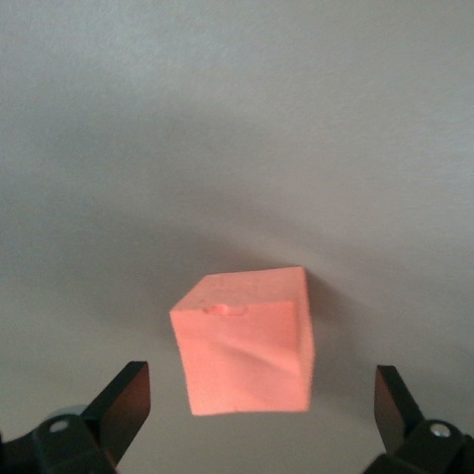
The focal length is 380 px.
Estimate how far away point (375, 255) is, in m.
0.223
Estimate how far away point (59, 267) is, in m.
0.254
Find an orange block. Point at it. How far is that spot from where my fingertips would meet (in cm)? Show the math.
Where the fingertips would meet: at (263, 386), depth ≈ 16.4 cm
Orange block: at (242, 329), depth ≈ 18.7 cm
Forward = object depth − fingertip depth = 18.7 − 16.4 = 2.3 cm
Right of the fingertips ≈ -1.1 cm
Down from the fingertips ≈ -2.0 cm
Total distance = √(forward² + right² + down²) = √(2.3² + (-1.1)² + (-2.0)²) = 3.2 cm
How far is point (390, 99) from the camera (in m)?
0.204
